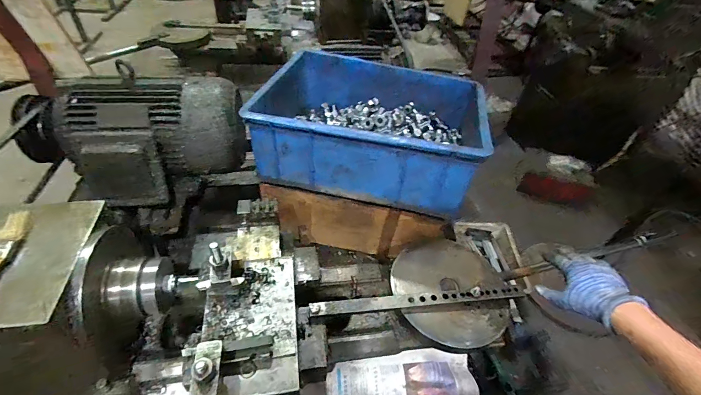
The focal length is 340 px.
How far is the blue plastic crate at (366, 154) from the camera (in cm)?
67.0
